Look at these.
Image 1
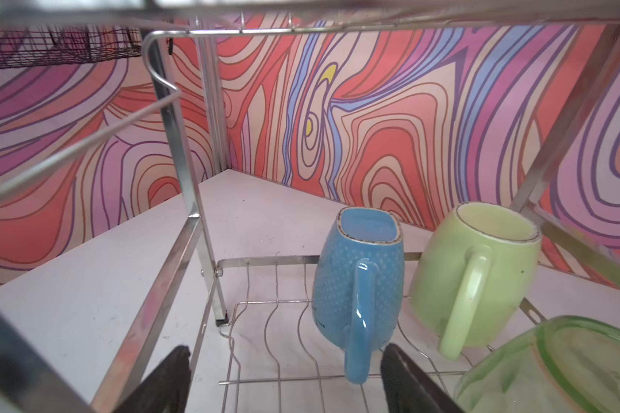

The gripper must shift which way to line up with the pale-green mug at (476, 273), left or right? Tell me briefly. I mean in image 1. That's right.
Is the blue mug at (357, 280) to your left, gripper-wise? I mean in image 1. no
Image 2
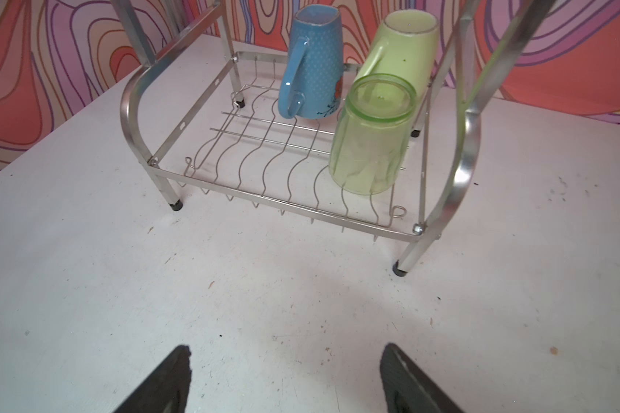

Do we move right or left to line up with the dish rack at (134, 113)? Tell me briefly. Left, no doubt.
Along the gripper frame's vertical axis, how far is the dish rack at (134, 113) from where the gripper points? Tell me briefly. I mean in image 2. Go 64 millimeters up.
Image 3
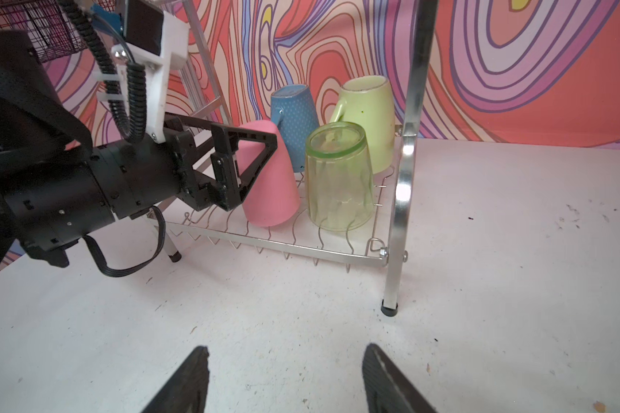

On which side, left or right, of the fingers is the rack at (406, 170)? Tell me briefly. Hmm, right.
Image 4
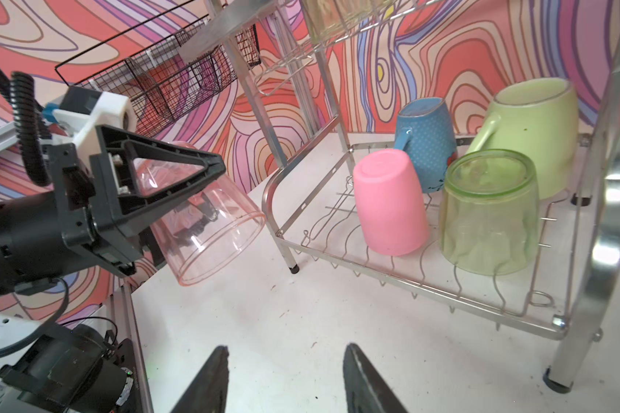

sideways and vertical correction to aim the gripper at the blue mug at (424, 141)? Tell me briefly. Roughly 188 millimeters right and 29 millimeters up.
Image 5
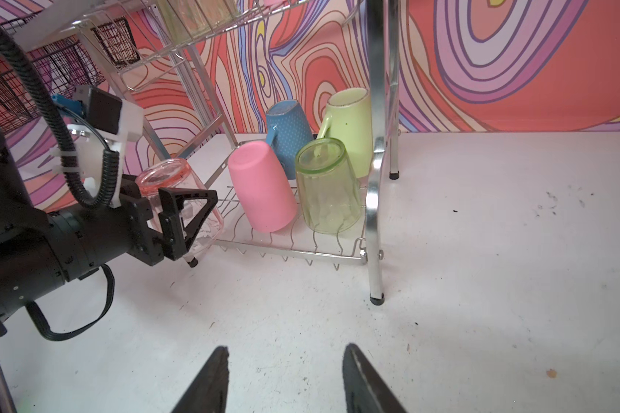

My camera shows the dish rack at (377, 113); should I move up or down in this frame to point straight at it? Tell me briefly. Nudge it up.
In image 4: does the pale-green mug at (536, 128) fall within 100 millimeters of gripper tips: no
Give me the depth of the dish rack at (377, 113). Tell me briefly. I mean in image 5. 216 millimeters or so.
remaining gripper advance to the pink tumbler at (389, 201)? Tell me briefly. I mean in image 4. 175 millimeters from the fingertips.
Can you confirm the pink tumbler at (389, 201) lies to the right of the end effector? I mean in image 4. yes
